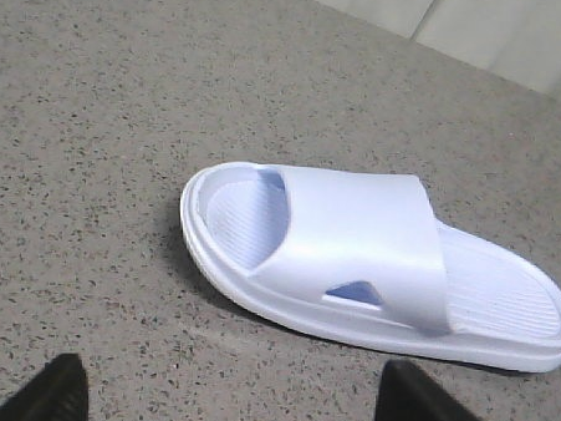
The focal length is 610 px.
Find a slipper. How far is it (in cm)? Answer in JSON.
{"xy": [338, 255], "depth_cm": 28.2}
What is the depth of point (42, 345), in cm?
24.6
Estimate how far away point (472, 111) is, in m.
0.55
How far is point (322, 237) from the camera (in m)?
0.28
